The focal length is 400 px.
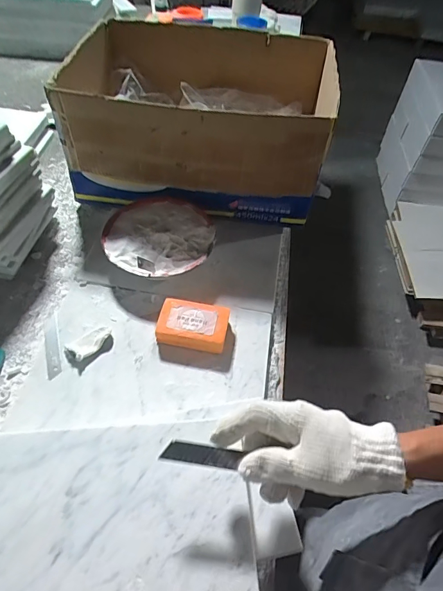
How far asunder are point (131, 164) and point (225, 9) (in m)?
1.603

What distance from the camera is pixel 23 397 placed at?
50.7cm

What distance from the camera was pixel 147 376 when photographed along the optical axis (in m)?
0.529

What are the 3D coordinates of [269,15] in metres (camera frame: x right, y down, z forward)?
(0.179, -1.046, 1.507)

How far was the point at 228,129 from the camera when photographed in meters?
0.561

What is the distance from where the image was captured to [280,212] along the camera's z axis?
0.685 metres

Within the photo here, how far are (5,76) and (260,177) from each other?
88.8 centimetres

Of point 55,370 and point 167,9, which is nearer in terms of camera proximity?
point 55,370

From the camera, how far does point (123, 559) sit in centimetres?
34.8

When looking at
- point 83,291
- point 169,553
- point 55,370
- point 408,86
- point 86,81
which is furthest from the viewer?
point 408,86

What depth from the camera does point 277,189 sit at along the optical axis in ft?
2.113

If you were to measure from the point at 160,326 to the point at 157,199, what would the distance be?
9.63 inches

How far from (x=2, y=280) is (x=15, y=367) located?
16.4cm

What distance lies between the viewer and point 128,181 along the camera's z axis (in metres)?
0.677

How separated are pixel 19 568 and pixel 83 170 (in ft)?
1.813

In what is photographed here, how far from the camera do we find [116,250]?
1.936 feet

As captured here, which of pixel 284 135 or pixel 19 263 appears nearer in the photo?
pixel 284 135

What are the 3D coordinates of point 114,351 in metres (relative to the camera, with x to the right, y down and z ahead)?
(-0.145, 0.076, 0.546)

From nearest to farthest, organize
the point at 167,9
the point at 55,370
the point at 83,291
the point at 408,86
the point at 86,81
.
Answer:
the point at 55,370 < the point at 83,291 < the point at 86,81 < the point at 167,9 < the point at 408,86

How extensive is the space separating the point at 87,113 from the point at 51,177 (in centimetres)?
26.9

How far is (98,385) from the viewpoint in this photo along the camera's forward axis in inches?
20.34

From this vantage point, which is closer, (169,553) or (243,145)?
(169,553)

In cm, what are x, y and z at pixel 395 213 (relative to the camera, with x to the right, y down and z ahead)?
(71.2, -33.5, 165.0)
